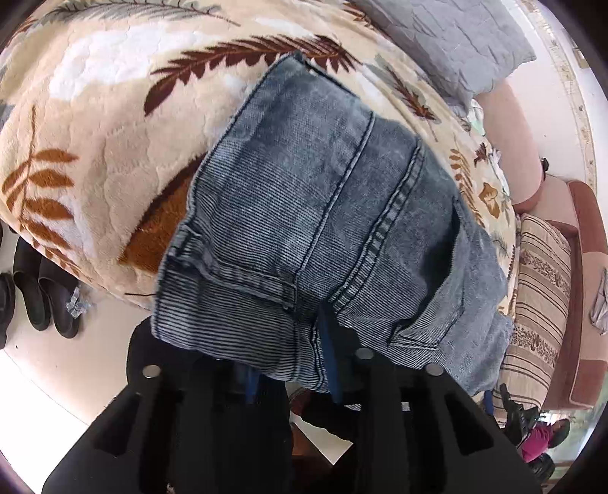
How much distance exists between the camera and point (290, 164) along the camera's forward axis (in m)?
0.110

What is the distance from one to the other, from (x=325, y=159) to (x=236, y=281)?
0.253 feet

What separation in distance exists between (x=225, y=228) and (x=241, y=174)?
0.026 metres

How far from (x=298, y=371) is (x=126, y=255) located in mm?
107

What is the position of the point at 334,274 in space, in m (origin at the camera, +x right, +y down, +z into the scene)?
(0.021, 0.013, 0.123)

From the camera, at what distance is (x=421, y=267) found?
14.4 cm

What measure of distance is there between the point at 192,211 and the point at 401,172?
4.88 inches

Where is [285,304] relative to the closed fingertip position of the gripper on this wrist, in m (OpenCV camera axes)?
(-0.004, -0.007, -0.016)

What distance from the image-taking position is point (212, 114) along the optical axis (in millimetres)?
111

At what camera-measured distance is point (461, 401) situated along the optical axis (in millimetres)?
47

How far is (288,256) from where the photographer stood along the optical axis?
113mm

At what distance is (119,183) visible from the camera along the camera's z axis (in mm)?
94

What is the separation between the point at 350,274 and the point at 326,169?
58 millimetres

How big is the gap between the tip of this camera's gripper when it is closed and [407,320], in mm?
79

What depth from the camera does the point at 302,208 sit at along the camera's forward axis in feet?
0.373

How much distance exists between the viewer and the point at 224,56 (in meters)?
0.114

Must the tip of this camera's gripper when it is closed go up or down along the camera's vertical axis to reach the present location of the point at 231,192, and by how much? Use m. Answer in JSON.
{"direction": "up", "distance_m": 0.061}

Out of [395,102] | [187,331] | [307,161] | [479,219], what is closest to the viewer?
[187,331]

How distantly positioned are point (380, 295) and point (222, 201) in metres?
0.103

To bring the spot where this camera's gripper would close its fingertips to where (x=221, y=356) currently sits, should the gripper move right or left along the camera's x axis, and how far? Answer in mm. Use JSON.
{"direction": "left", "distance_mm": 29}

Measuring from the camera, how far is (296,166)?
0.111 metres

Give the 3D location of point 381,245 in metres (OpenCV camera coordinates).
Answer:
(0.051, -0.002, 0.131)

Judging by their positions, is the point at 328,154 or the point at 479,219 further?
the point at 479,219

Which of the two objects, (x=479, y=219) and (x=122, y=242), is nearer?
(x=122, y=242)

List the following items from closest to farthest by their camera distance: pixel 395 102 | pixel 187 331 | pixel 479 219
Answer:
pixel 187 331
pixel 395 102
pixel 479 219

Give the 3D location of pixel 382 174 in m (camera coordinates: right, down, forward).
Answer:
(0.054, -0.046, 0.130)
